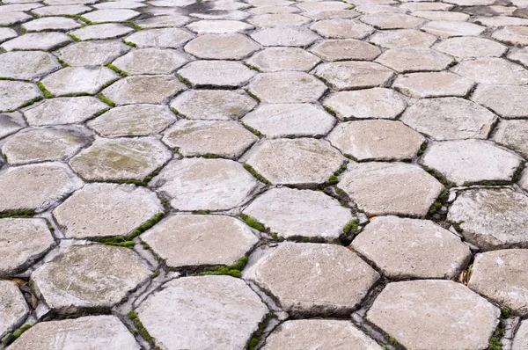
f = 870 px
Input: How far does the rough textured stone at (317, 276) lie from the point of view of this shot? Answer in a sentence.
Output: I'd say 2.58m.
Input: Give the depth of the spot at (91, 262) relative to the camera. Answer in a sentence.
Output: The depth is 2.65m.
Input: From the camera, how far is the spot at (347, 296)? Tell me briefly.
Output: About 2.51m from the camera.
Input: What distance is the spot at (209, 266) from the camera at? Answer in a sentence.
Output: It's about 2.64m away.
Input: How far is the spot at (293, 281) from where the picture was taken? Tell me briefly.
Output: 2.56m or so.
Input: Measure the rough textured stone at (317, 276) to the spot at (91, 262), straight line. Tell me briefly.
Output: ~0.69m
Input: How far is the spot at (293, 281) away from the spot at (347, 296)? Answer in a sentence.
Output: They're about 0.17m apart.
